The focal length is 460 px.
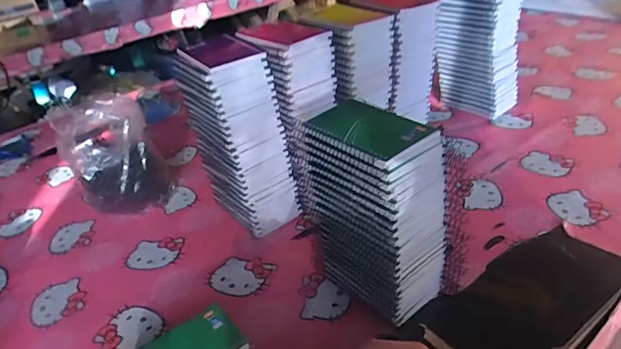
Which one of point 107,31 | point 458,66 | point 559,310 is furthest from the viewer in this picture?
point 107,31

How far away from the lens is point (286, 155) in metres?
0.707

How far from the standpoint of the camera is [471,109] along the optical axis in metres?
1.052

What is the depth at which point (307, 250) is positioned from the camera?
26.76 inches

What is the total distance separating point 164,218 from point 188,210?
0.136ft

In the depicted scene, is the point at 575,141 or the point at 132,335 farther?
the point at 575,141

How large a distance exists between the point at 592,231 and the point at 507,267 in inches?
6.35

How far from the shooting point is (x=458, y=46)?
0.925m

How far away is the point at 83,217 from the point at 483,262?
688 mm

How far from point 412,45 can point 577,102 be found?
20.74 inches

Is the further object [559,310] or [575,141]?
[575,141]

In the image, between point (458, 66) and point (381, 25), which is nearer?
point (381, 25)

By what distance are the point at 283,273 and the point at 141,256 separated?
0.239m

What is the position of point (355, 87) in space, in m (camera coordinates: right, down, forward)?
(0.070, -0.137, 0.726)

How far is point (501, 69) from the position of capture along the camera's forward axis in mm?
1022

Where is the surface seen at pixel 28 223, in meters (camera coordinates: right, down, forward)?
(-0.519, 0.090, 0.847)

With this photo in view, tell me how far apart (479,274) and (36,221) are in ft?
2.533

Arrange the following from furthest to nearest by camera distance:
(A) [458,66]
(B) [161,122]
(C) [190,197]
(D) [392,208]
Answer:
(B) [161,122], (A) [458,66], (C) [190,197], (D) [392,208]

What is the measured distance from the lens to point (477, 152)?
0.890 metres

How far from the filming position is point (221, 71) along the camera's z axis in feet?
1.929

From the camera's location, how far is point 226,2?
2458mm

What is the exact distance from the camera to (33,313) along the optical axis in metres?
0.660

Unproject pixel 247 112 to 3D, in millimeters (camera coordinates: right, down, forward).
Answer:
(-87, -85, 636)
